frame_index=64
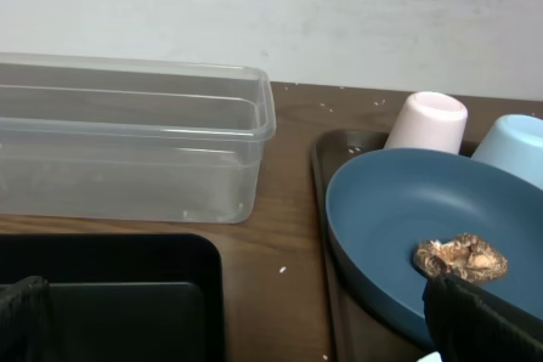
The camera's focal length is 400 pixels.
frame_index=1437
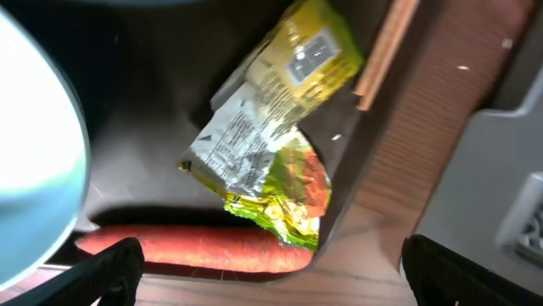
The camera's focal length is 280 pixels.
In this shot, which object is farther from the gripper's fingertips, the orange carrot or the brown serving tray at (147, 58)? brown serving tray
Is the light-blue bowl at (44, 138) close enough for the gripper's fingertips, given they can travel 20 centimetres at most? yes
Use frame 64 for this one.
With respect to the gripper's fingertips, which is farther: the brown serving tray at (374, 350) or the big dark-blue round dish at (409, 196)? big dark-blue round dish
